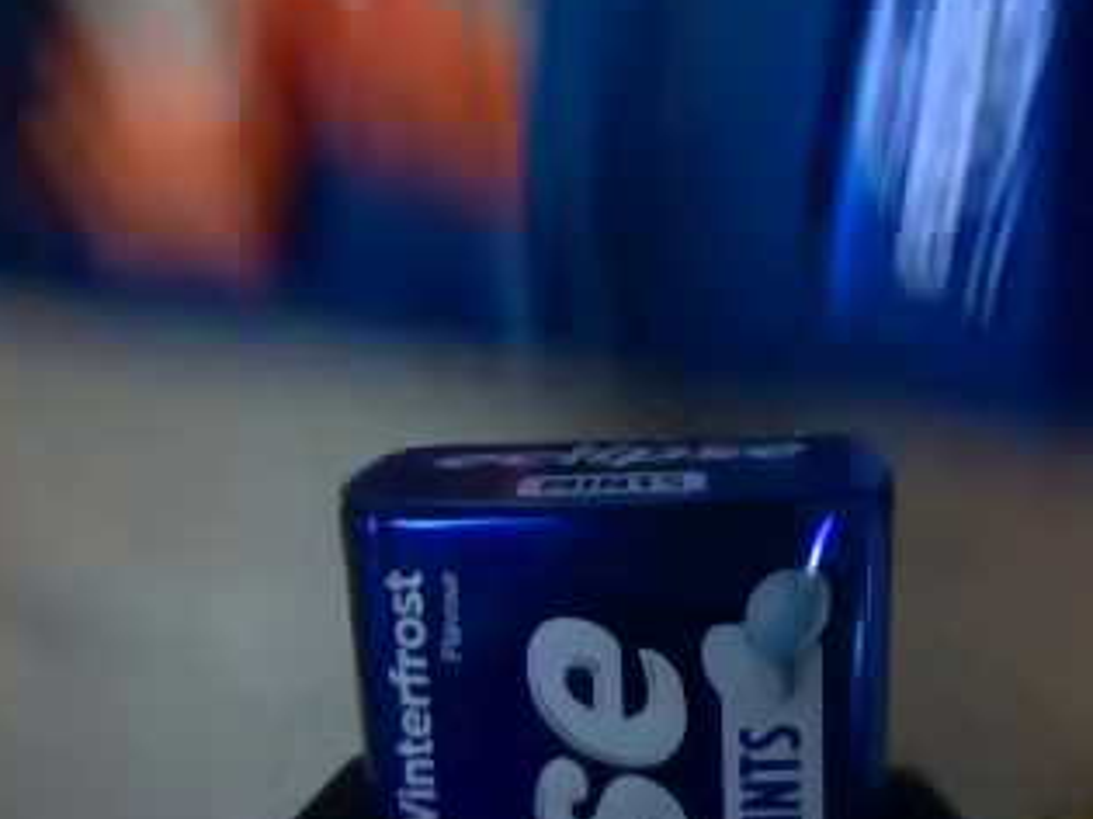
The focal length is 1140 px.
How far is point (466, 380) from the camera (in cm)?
17.5
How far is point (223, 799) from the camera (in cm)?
17.2
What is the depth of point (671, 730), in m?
0.074
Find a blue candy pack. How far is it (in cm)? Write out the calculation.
Position in the image: (619, 591)
Edges: (366, 737), (883, 737)
Apparent size = 883 − 366 = 517 px
True size ≈ 3.4 cm
Depth = focal length × true size / apparent size = 1140 × 3.4 / 517 = 7.5 cm
